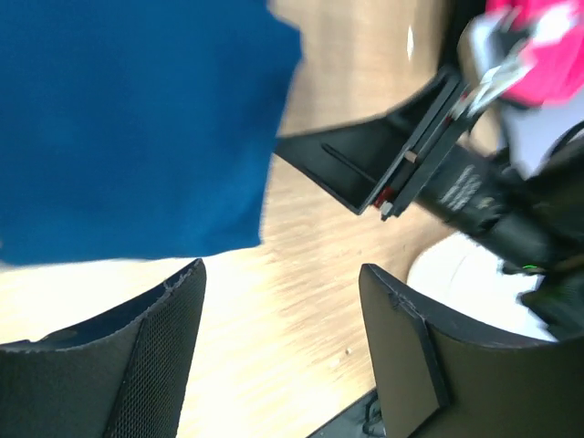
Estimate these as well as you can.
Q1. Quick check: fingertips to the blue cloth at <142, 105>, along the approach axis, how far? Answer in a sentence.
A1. The forward distance from the fingertips along the approach axis to the blue cloth at <142, 105> is 5.7 inches.

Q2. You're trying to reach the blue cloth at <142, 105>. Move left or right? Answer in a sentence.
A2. In this image, the blue cloth at <142, 105> sits on the gripper's left.

